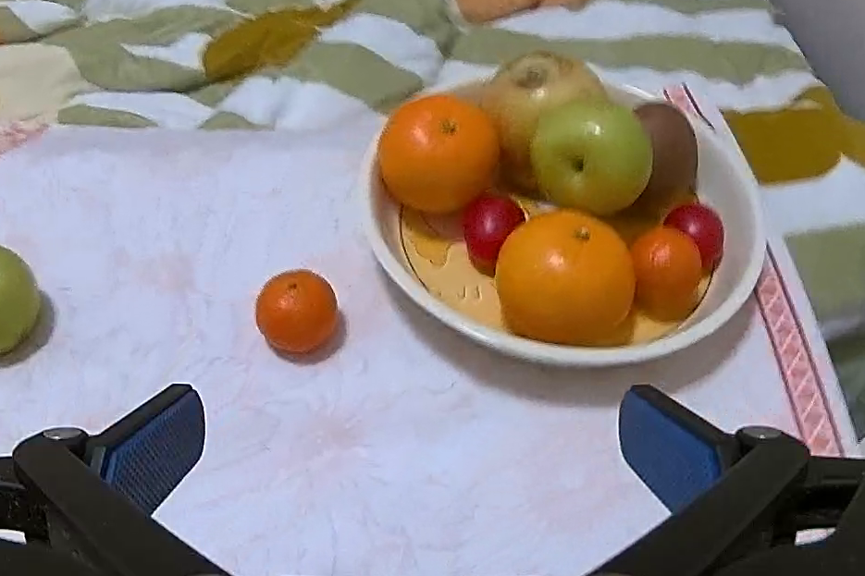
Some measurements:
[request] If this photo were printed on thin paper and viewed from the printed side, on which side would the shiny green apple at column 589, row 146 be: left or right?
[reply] right
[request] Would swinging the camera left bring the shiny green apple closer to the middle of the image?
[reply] no
